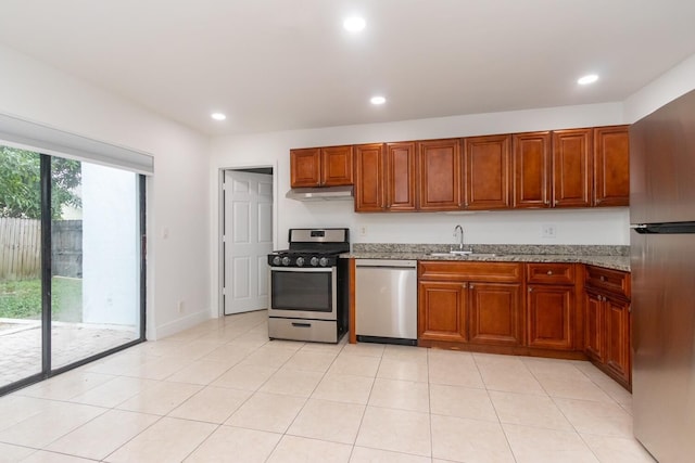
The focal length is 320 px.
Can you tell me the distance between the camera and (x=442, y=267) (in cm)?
314

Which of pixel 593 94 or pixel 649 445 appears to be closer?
pixel 649 445

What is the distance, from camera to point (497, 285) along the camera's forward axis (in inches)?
119

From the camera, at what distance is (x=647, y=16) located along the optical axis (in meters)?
1.91

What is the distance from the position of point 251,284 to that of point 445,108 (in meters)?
3.41

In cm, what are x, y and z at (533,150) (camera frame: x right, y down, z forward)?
(181, -79, 316)

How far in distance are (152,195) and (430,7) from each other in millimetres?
3154

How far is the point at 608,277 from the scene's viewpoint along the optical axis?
98.1 inches

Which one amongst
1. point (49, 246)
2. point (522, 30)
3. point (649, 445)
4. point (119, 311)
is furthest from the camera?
point (119, 311)

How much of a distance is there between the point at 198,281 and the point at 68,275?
4.68 ft

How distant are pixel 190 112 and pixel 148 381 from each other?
2.61 meters

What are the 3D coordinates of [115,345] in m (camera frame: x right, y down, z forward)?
(-2.31, 1.14, 3.24)

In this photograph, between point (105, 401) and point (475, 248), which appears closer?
point (105, 401)

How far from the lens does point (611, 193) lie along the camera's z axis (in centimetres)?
300

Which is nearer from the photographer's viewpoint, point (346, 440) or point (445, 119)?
point (346, 440)

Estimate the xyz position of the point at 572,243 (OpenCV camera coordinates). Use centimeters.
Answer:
(234, 12, 338)

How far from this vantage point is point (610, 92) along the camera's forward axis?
301 centimetres

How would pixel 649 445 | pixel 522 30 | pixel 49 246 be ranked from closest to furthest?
pixel 649 445 → pixel 522 30 → pixel 49 246

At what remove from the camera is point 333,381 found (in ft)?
8.27

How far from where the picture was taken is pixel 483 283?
3049 millimetres

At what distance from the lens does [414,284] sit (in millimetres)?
3191

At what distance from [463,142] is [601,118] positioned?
1.41m

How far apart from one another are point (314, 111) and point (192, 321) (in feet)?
9.57
